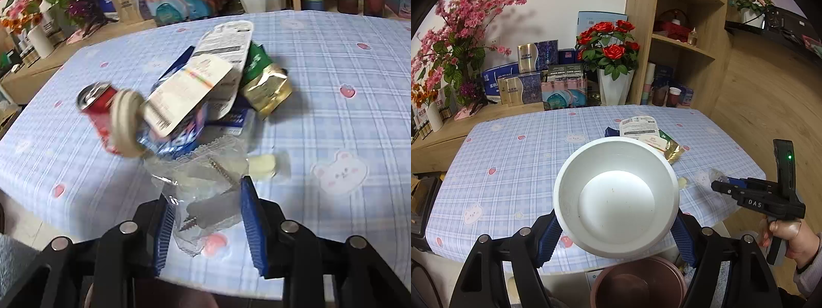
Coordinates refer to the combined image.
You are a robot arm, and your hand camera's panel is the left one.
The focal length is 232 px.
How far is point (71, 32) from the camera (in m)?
1.116
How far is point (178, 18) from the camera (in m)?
0.635
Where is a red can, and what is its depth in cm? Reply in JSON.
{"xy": [97, 109], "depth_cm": 25.1}
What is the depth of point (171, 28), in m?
0.614
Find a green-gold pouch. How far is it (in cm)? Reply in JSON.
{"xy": [264, 86], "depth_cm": 26.8}
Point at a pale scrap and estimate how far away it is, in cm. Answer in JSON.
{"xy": [262, 165], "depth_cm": 24.1}
